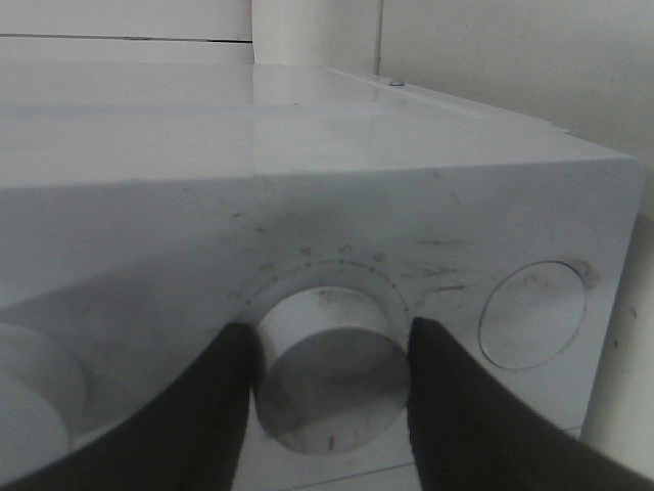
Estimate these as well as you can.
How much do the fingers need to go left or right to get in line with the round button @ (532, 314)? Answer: Right by 59 mm
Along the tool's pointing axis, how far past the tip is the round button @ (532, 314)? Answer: About 26 mm
